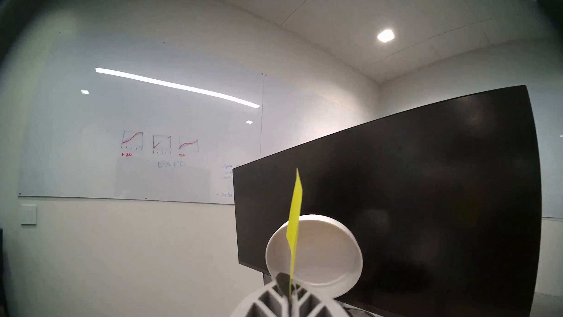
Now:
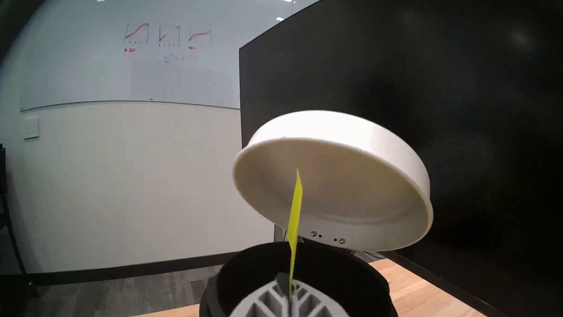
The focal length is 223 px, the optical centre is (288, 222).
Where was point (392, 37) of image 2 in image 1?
[334, 176]
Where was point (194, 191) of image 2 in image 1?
[182, 279]
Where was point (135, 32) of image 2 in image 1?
[131, 139]
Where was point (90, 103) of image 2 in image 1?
[89, 199]
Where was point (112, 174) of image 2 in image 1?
[105, 265]
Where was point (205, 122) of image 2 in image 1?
[194, 216]
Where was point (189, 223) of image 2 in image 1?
[177, 311]
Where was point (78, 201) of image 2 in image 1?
[71, 290]
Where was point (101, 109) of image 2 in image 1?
[99, 205]
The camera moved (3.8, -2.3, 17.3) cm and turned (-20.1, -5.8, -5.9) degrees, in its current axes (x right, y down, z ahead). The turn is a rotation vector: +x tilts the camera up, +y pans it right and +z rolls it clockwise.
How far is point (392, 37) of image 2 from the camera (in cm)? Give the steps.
Match in image 1: (334, 176)
Lens distortion: too large to triangulate
Estimated depth ≈ 21.9 cm
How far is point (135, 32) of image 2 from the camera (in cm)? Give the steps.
Match in image 1: (131, 139)
Lens distortion: too large to triangulate
Estimated depth ≈ 101.6 cm
